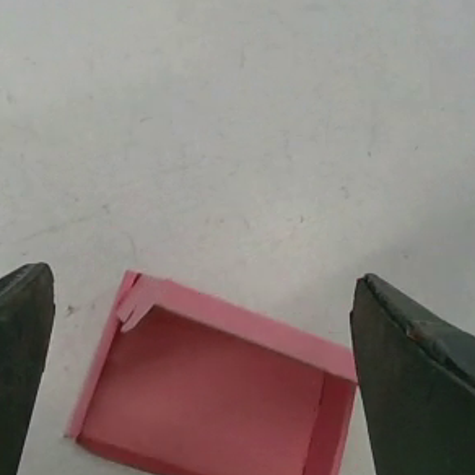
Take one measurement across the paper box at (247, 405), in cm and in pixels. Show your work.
Actual size ≈ 13.4 cm
Endpoints: (94, 355), (346, 438)
Size in pixels = sqrt((346 - 94)^2 + (438 - 355)^2) = 265 px
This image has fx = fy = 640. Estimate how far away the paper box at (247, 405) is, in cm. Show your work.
Depth = focal length * actual size / size in pixels = 640 * 13.4 / 265 = 32.4 cm
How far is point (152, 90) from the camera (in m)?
0.38
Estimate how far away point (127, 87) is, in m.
0.37
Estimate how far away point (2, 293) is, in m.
0.12
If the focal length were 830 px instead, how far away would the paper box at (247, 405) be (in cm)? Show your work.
Depth = focal length * actual size / size in pixels = 830 * 13.4 / 265 = 42.0 cm
